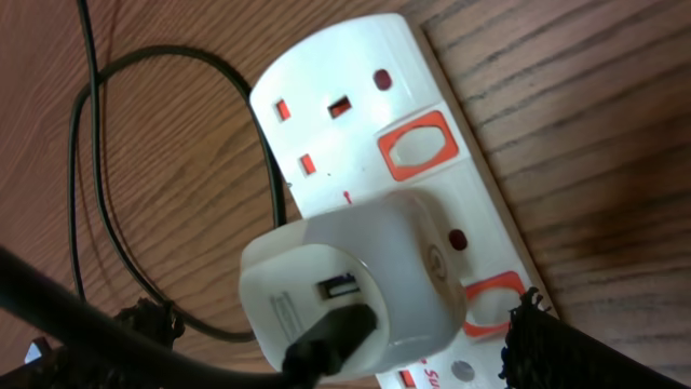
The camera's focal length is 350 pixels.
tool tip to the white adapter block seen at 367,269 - 0.020 m.
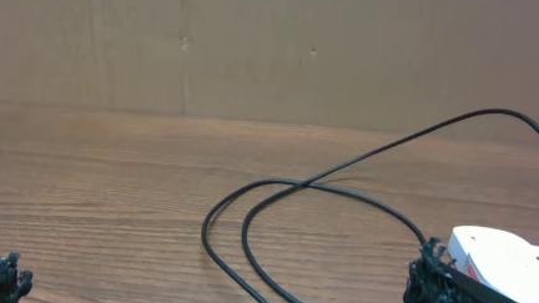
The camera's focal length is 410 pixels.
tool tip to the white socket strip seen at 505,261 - 0.284 m.
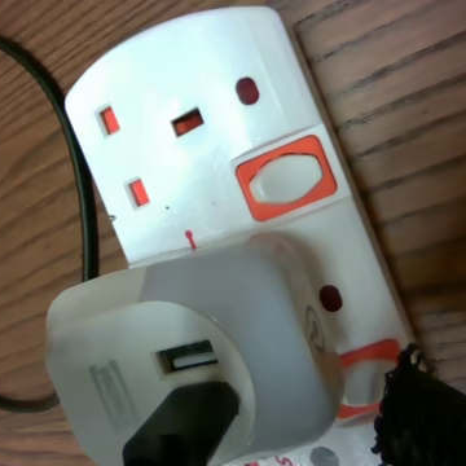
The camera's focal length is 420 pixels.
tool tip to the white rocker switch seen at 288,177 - 0.055 m.
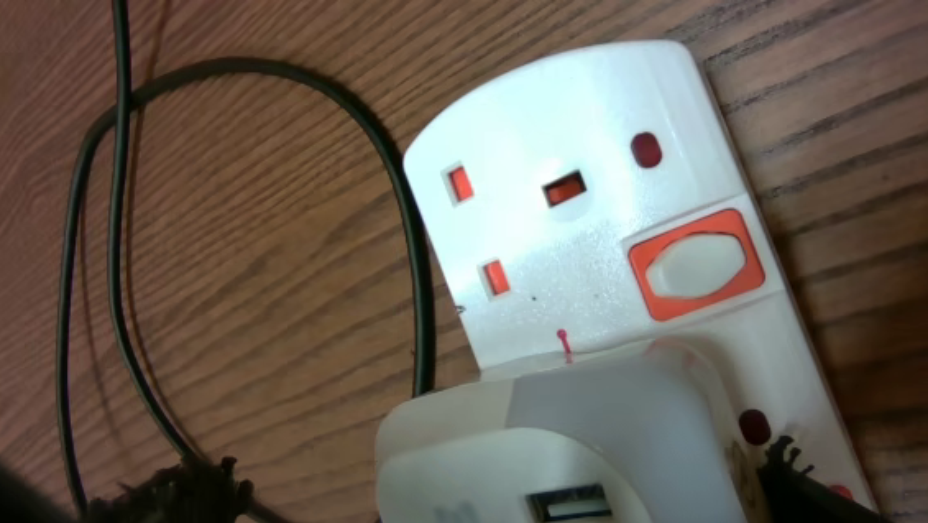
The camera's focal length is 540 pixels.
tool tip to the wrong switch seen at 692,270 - 0.054 m.
